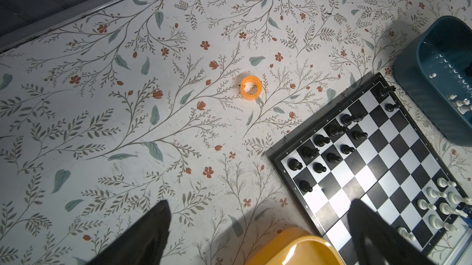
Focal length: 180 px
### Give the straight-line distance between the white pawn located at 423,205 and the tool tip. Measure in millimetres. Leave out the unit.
385

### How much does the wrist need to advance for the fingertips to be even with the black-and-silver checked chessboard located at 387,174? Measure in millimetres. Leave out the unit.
179

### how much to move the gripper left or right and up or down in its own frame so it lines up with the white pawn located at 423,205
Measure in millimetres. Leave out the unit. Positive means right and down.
(293, 203)

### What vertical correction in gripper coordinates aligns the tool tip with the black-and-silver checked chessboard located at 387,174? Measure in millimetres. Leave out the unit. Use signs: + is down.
163

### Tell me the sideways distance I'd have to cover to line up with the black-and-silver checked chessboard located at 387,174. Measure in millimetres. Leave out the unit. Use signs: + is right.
236

